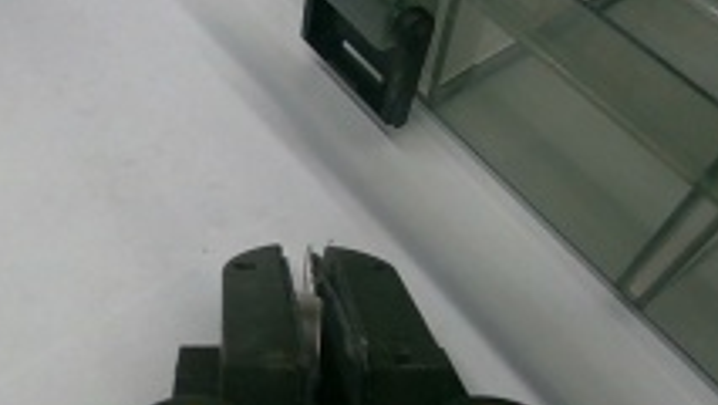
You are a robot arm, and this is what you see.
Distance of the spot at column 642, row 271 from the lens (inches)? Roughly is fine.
4

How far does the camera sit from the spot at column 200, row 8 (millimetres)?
153

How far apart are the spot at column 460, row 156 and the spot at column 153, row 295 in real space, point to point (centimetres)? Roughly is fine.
6

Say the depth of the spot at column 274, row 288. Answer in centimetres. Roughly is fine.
9

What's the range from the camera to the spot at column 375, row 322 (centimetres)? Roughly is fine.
8

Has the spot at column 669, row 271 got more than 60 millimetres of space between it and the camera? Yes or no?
yes

